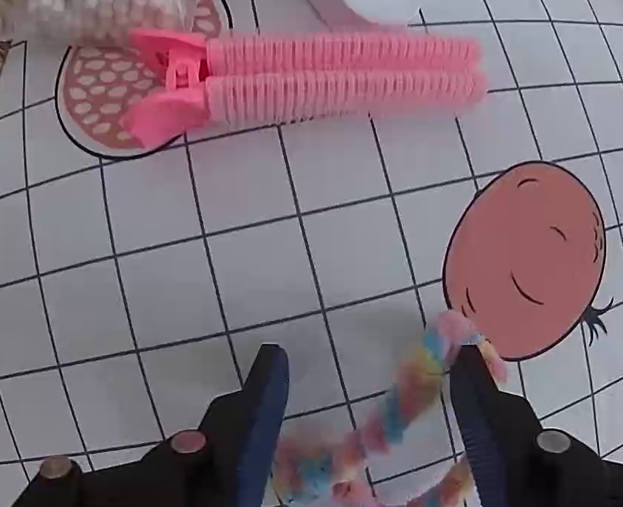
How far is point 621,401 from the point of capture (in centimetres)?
13.8

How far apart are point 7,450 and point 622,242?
0.24 meters

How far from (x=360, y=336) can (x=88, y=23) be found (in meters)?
0.13

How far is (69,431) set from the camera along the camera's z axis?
4.88 inches

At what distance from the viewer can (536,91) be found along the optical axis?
144 millimetres

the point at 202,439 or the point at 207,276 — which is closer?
the point at 202,439

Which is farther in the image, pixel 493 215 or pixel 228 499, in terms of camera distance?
pixel 493 215

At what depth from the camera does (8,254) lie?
0.414ft

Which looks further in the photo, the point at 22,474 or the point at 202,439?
the point at 22,474

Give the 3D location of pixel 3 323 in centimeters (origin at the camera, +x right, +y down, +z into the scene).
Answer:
(-10.4, 2.4, 12.5)

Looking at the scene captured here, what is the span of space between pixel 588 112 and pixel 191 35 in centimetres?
14.5

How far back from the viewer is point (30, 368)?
0.12 m

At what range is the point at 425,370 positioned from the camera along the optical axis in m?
0.11

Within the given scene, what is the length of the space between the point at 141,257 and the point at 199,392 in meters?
0.04

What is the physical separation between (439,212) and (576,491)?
96mm

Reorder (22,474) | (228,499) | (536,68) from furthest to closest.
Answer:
1. (536,68)
2. (22,474)
3. (228,499)

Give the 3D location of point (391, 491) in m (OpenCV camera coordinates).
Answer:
(0.024, 0.077, 0.130)

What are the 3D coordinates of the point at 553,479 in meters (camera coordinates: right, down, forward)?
(0.041, 0.040, 0.064)

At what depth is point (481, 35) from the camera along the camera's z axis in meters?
0.14

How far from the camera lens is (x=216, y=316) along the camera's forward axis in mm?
130

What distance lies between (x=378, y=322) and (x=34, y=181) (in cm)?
12.1

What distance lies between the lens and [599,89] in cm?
14.6

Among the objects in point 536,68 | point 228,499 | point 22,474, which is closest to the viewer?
point 228,499
